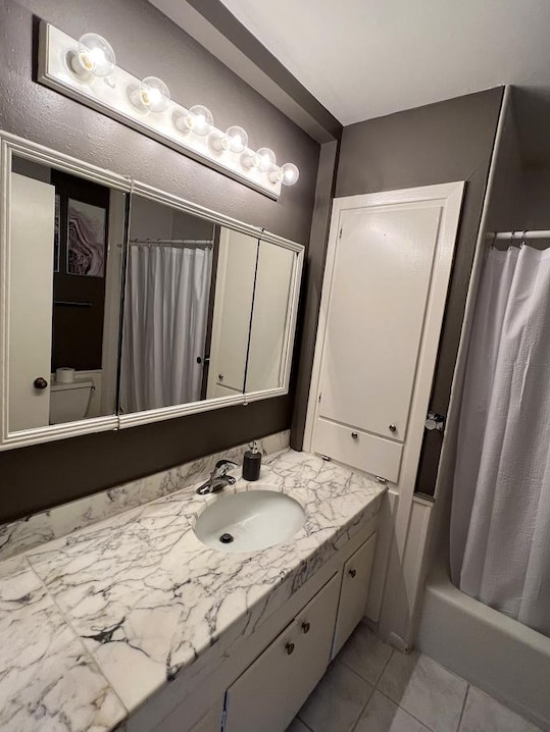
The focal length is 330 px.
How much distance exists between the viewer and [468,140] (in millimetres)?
1225

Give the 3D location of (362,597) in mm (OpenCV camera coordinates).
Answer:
(397, 1034, 1516)

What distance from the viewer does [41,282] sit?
853 mm

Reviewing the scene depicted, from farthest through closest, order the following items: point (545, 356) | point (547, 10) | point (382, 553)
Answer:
point (382, 553), point (545, 356), point (547, 10)

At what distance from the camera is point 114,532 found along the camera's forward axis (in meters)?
1.02

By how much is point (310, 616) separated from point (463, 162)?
1.71m

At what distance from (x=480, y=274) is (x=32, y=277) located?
1.52 meters

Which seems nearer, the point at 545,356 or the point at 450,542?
the point at 545,356

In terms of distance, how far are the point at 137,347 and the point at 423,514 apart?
1.31 metres

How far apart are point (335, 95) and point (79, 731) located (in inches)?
76.2

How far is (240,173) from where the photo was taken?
1.20 m

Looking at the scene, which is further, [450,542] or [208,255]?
[450,542]

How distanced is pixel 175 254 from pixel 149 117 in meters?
0.38

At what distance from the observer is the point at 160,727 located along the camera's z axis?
0.68 meters

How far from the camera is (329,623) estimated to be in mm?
1250

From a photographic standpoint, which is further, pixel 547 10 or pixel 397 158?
pixel 397 158

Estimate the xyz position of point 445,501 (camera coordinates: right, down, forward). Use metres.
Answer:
(0.82, 0.64, 1.59)

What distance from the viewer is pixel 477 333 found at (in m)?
1.41

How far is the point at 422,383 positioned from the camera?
137cm

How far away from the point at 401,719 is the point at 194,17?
245 cm

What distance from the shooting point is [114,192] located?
941 mm

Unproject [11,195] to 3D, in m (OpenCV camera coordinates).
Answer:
(-0.61, -0.40, 0.78)

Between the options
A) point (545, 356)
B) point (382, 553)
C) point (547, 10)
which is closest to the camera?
point (547, 10)
